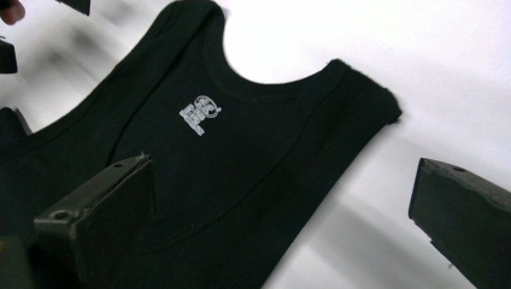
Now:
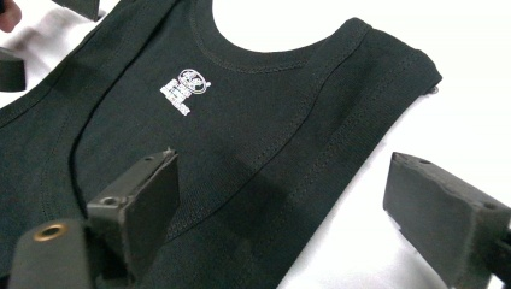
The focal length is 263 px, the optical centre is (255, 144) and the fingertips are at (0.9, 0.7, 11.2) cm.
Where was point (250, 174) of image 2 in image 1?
[252, 185]
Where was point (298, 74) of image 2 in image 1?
[291, 104]
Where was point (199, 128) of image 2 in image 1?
[212, 147]
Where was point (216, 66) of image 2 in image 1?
[225, 94]
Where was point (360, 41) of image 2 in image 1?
[341, 79]
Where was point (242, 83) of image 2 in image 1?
[247, 110]
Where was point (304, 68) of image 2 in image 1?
[296, 99]
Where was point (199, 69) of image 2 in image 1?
[211, 96]
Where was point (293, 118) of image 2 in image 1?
[286, 141]
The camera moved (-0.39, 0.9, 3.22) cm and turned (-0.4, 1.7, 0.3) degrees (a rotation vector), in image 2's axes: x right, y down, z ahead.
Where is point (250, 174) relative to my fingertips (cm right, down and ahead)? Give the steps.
Same point in image 1: (252, 185)
Lens distortion: small
With the camera's turn undone = (252, 185) rotated by (0.4, -1.7, -0.3) degrees = (244, 183)
Parallax in y = 183 - 174 = 9 px, too small to triangulate
Depth ≈ 11.5 cm
Right of the camera = (x - centre x) × depth / focal length = (250 - 255) × 11.5 / 263 = -0.2 cm
Down from the camera = (y - centre y) × depth / focal length = (174 - 144) × 11.5 / 263 = 1.3 cm
From the fingertips = (right, down, depth) - fingertips = (-0.2, 1.3, 11.5) - (0.9, 0.7, 11.2) = (-1.1, 0.6, 0.3) cm
Between the fingers? yes
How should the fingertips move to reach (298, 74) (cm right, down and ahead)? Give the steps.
Same point in image 1: (291, 104)
Lens distortion: small
With the camera's turn undone = (291, 104) rotated by (0.4, -1.7, -0.3) degrees = (283, 102)
Parallax in y = 102 - 74 = 28 px
Pixels from centre = 102 - 144 = -42 px
Depth = (focal length × move down - pixels from centre × move ahead) / parallax = (263 × 0.9 - (-42) × 3.22) / 28 = (236.7 - (-135.24)) / 28 = 371.94 / 28 = 13.3 cm
Right of the camera = (x - centre x) × depth / focal length = (298 - 255) × 13.3 / 263 = 2.2 cm
Down from the camera = (y - centre y) × depth / focal length = (74 - 144) × 13.3 / 263 = -3.5 cm
From the fingertips = (right, down, depth) - fingertips = (2.2, -3.5, 13.3) - (0.9, 0.7, 11.2) = (1.3, -4.2, 2.1) cm
Between the fingers? no
